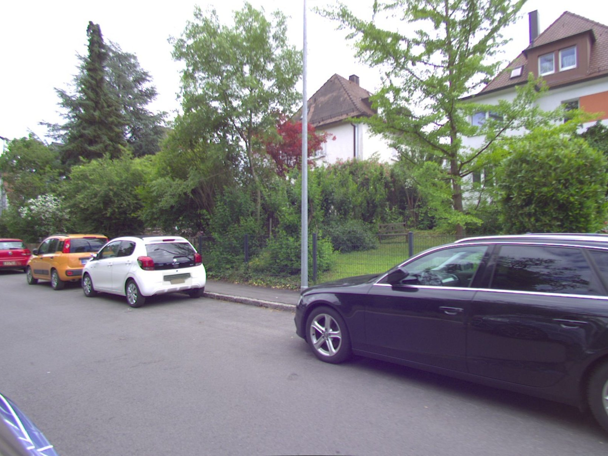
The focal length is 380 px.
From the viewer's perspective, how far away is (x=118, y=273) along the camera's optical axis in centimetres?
819

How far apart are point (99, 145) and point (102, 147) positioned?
0.23 m

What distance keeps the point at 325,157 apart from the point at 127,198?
12.7m

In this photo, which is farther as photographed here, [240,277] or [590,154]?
[240,277]

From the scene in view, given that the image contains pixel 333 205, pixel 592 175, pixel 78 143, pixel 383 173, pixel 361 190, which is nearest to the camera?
pixel 592 175

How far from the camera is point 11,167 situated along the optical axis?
79.7ft

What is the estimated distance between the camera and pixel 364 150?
77.2 feet

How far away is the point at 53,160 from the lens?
80.3ft

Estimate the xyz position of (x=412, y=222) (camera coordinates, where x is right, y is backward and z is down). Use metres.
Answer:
(5.61, -19.38, -0.27)

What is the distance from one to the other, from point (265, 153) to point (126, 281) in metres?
8.82

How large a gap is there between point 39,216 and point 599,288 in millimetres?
24842

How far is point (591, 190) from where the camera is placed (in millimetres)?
6104

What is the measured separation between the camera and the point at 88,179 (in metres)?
18.4

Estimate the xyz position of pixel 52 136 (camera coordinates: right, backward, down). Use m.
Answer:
(-20.10, -30.94, -7.08)

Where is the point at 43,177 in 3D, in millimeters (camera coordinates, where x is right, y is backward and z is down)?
(-15511, -23062, -2939)

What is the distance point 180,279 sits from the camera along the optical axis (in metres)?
8.24

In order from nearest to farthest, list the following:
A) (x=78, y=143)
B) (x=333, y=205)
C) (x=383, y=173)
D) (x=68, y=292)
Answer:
(x=68, y=292)
(x=333, y=205)
(x=383, y=173)
(x=78, y=143)

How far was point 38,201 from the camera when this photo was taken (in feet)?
68.8

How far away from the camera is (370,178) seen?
1897 centimetres

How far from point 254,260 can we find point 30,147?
72.1 feet

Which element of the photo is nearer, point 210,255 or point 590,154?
point 590,154

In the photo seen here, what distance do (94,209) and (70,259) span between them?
756 centimetres

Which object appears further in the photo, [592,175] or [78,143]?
[78,143]
